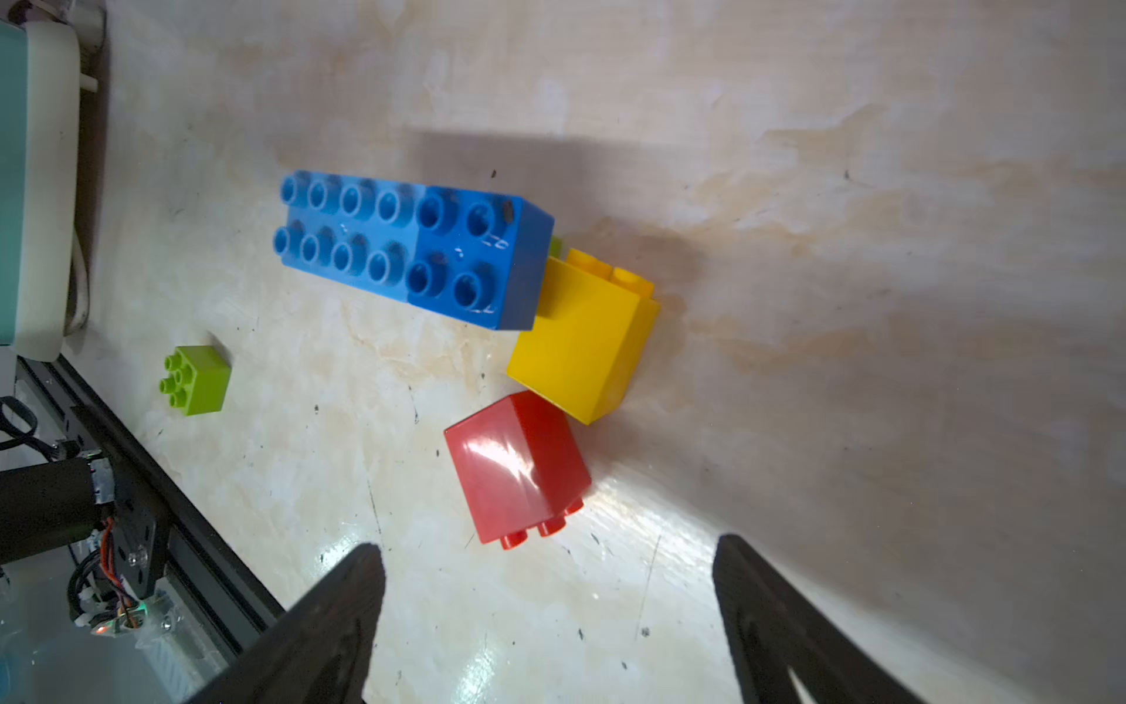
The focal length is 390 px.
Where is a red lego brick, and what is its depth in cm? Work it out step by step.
Location: (514, 450)
Edge pixels: (462, 488), (577, 449)
Size in pixels = sqrt((577 - 462)^2 + (488 - 449)^2) = 121 px
Actual size: about 4.3 cm
Depth = focal length * actual size / size in pixels = 390 * 4.3 / 121 = 13.9 cm
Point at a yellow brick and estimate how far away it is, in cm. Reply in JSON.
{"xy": [576, 355], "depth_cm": 11.9}
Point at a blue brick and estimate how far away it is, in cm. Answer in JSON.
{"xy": [447, 250], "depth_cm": 10.7}
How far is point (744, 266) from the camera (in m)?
0.127
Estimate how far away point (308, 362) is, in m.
0.227
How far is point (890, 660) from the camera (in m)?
0.110
